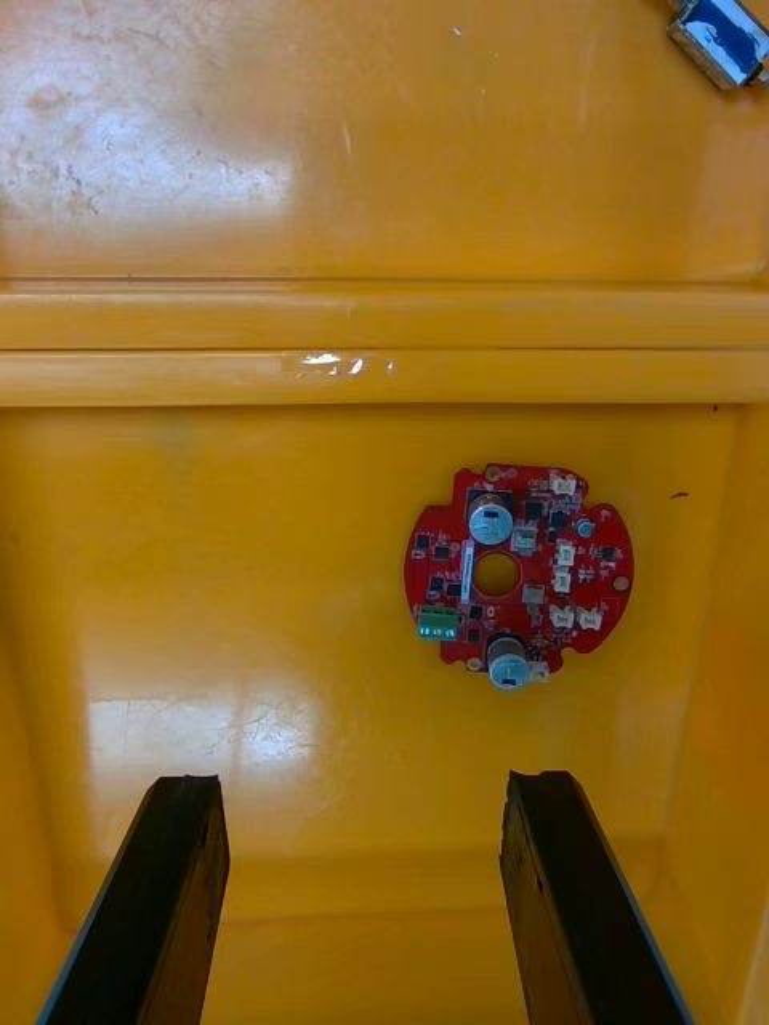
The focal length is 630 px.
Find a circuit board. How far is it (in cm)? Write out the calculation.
Location: (575, 574)
Edges: (406, 576), (632, 576)
Apparent span = 632 - 406 = 226 px
Physical span: about 9.1 cm
Distance from the camera = focal length * physical span / apparent span = 630 * 9.1 / 226 = 25.4 cm
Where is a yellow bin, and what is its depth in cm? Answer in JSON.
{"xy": [239, 317], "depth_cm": 16.9}
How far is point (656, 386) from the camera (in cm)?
18.1
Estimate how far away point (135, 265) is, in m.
0.225
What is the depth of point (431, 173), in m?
0.221
